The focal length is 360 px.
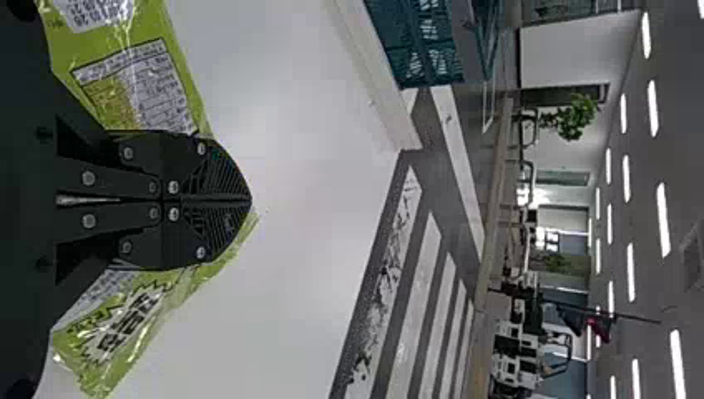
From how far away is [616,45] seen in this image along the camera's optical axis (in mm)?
8075

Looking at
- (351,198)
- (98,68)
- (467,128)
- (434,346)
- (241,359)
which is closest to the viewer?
(98,68)

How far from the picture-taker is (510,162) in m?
7.862

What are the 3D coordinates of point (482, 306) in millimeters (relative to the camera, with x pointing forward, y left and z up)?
(6113, -2119, -1850)

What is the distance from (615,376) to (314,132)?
10453 millimetres

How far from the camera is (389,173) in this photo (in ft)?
2.102

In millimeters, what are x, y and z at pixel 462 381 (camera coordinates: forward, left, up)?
(5523, -1613, -2829)

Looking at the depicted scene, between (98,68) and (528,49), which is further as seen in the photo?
(528,49)

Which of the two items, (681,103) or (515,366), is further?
(515,366)

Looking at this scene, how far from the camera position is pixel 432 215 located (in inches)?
139.44

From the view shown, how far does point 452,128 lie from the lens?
13.147ft

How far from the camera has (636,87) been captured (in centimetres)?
746.4

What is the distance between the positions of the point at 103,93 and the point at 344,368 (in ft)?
7.244

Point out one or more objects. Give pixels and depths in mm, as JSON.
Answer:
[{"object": "bag", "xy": [178, 64], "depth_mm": 223}]

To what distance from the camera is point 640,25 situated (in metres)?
7.624

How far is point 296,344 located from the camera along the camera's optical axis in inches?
16.75

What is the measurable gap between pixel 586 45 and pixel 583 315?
6.354 m

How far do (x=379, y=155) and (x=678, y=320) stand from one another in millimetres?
6357
